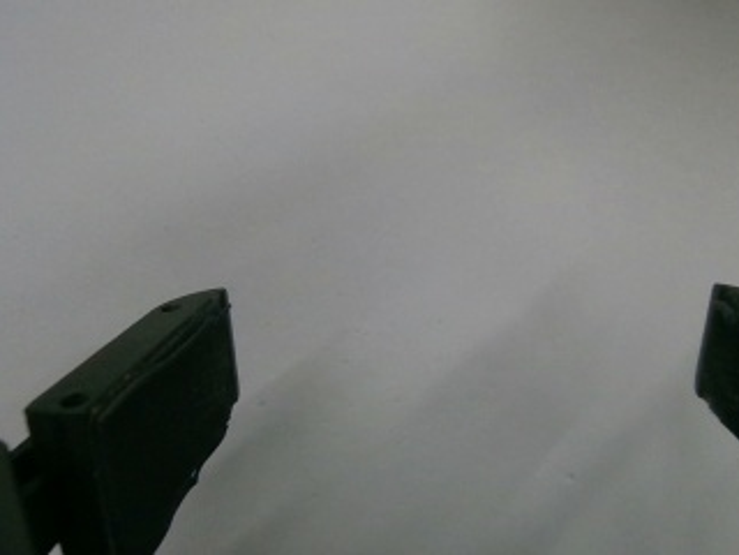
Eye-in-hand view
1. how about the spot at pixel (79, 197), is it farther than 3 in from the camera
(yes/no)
yes
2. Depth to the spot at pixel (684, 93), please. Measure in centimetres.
~17.0 cm
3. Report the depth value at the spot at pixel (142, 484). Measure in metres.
~0.067 m
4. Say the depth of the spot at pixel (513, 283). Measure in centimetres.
~13.2 cm
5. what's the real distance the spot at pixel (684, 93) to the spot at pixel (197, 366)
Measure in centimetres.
~18.4 cm
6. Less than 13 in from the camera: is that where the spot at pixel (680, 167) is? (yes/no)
yes
